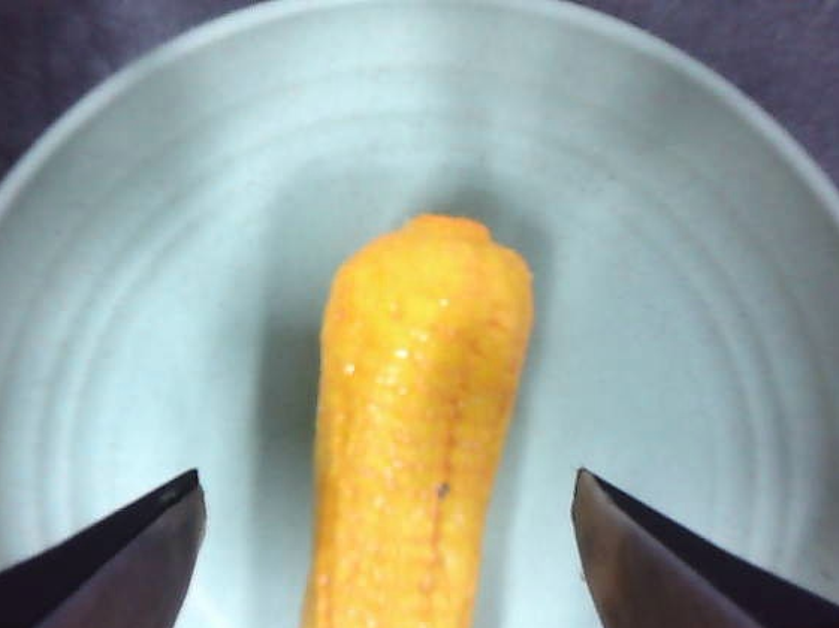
If the camera pans steadily, which direction, left or right, keeps the plate at <81, 299> in view the longest?
left
Suppose the arm on whichever side of the frame is closer handles the plate at <81, 299>. Is that the right-side arm?
no
